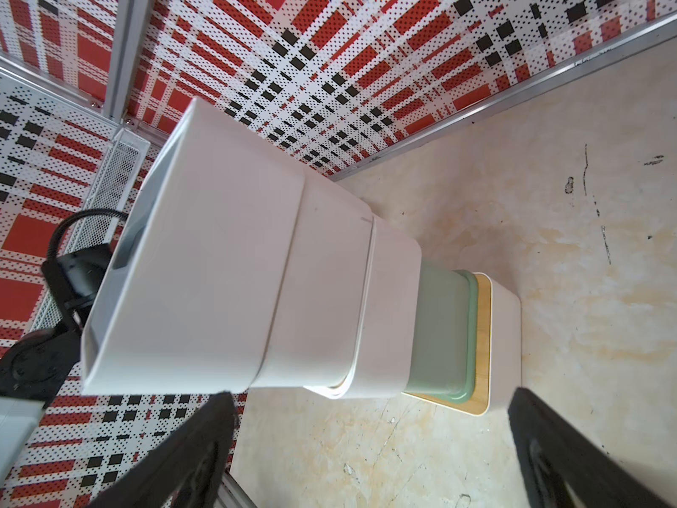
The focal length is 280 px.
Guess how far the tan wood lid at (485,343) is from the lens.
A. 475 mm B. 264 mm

B.

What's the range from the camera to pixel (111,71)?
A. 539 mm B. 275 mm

A.

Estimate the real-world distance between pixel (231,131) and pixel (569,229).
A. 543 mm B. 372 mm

B.

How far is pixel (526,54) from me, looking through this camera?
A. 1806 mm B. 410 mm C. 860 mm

B.

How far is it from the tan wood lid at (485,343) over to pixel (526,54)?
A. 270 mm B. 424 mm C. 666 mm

B.

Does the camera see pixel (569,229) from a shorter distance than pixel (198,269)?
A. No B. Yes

A.

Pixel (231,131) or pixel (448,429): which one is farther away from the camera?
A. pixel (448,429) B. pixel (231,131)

A.

